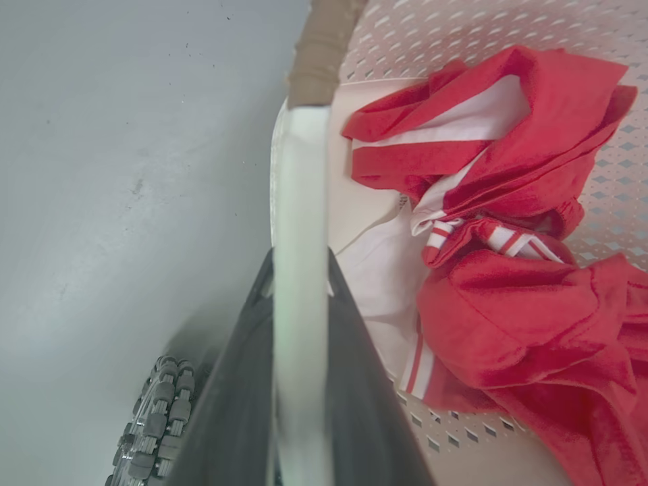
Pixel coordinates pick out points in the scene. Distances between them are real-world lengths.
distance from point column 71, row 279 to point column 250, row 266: 228 millimetres
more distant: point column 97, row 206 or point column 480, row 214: point column 97, row 206
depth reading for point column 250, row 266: 459 millimetres
